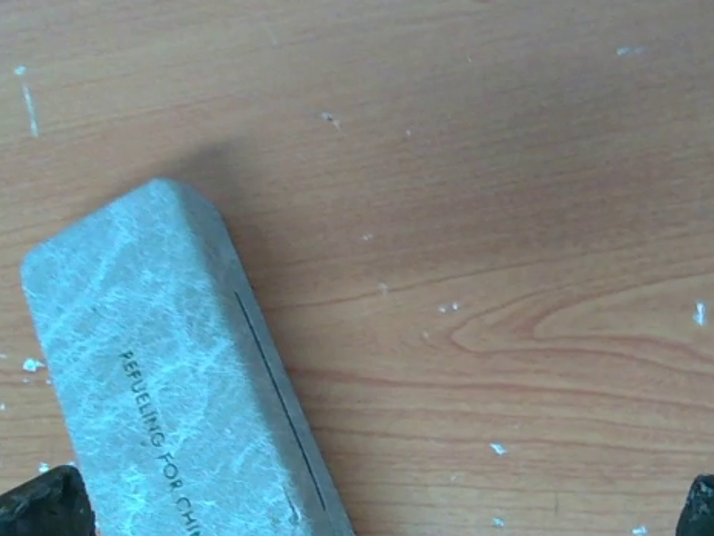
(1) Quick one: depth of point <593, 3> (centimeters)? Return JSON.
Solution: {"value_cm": 20.1}
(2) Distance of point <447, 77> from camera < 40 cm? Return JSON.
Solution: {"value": true}
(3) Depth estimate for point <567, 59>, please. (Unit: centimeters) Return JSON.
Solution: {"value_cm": 20.1}
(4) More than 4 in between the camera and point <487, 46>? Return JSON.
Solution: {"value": true}
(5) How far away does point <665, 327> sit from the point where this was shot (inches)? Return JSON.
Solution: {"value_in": 7.1}
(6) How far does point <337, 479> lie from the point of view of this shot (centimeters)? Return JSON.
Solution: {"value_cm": 20.1}
